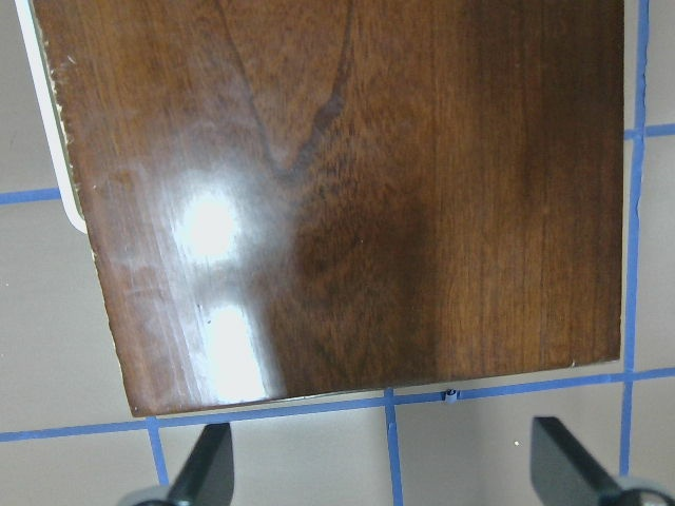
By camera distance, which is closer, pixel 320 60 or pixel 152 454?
pixel 320 60

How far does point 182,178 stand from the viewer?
229mm

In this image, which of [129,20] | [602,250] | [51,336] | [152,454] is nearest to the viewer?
[129,20]

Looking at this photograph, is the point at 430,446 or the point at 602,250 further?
the point at 430,446

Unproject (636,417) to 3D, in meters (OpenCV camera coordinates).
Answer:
(0.306, 0.169, 0.504)

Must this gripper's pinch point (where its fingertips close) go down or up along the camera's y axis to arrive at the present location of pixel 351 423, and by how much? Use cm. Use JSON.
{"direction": "down", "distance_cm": 11.4}

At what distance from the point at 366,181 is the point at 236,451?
0.380 metres

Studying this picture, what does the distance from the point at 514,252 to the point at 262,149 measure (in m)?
0.132

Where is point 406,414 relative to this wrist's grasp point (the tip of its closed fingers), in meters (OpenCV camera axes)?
(0.055, 0.105, 0.336)

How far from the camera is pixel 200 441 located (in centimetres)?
13.2

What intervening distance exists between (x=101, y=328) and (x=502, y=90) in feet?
1.371

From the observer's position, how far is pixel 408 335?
25.0 centimetres

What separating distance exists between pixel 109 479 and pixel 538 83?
1.763 feet

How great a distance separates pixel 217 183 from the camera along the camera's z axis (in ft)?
0.754

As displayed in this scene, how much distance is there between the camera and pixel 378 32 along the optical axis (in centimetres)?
21.6

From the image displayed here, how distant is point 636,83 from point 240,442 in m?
0.503

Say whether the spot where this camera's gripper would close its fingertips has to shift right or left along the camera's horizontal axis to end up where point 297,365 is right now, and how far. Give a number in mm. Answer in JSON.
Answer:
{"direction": "left", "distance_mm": 34}

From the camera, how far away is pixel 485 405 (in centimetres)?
49.6

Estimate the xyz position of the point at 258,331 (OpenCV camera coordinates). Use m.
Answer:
(-0.041, 0.039, 0.248)

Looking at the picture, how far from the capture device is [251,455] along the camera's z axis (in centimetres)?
50.5

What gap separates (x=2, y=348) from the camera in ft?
1.555

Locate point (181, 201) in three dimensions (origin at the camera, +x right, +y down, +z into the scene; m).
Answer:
(-0.075, -0.025, 0.231)

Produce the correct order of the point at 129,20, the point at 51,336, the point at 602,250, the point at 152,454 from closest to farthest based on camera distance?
the point at 129,20, the point at 602,250, the point at 51,336, the point at 152,454

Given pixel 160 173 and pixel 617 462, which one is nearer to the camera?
pixel 160 173

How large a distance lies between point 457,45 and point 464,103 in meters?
0.025

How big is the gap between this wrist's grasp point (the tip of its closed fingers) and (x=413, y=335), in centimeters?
9.5

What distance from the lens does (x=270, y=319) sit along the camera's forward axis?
246 mm
